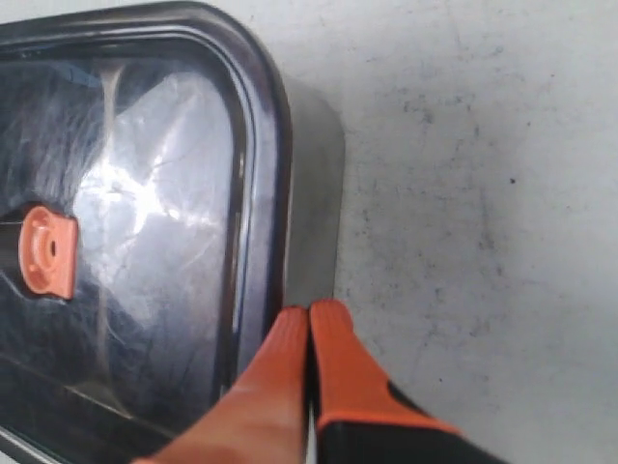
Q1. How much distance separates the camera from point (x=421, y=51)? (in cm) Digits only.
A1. 16.8

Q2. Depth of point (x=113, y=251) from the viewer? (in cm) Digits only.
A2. 14.8

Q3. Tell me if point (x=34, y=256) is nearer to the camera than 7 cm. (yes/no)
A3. no

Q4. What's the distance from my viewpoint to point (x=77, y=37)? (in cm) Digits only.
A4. 15.2

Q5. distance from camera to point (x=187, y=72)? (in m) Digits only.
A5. 0.132

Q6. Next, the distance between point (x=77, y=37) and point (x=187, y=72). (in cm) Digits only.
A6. 4.7

